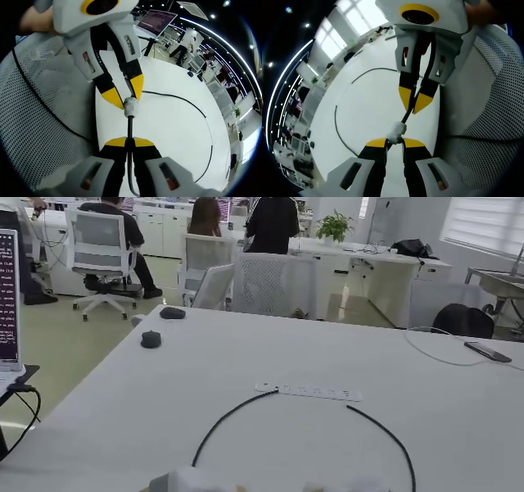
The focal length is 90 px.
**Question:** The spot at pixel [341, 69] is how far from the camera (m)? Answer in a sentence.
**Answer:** The z-distance from the camera to the spot at pixel [341, 69] is 0.987 m.

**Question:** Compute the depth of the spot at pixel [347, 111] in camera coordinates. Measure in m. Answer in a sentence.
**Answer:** The photo places the spot at pixel [347, 111] at a depth of 0.393 m.

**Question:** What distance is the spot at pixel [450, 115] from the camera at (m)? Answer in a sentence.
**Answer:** Seen from the camera, the spot at pixel [450, 115] lies at a depth of 0.189 m.

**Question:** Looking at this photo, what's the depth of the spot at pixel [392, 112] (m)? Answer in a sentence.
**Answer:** The camera is separated from the spot at pixel [392, 112] by 0.282 m.

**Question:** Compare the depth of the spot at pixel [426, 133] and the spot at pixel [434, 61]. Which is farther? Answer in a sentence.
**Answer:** Out of the spot at pixel [426, 133] and the spot at pixel [434, 61], the one further from the camera is the spot at pixel [426, 133].

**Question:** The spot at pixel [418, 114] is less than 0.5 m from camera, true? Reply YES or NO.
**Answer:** YES.

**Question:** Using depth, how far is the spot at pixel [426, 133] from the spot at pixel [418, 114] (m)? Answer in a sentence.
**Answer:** The spot at pixel [426, 133] and the spot at pixel [418, 114] sit about 0.060 m from each other.

